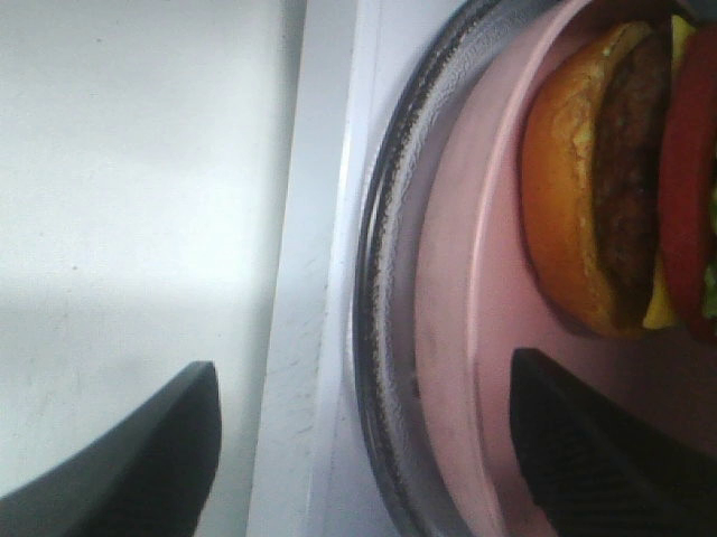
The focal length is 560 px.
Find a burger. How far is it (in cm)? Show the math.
Pixel: (611, 180)
Edge pixels: (618, 25), (618, 336)
Size in the image = 336 − 25 = 311 px
Physical size ≈ 10.1 cm
Depth = focal length × physical size / size in the image = 560 × 10.1 / 311 = 18.2 cm
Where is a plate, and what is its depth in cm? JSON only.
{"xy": [471, 337], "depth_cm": 13.4}
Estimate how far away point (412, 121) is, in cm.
16.1
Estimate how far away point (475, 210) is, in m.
0.14
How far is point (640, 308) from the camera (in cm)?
18.1
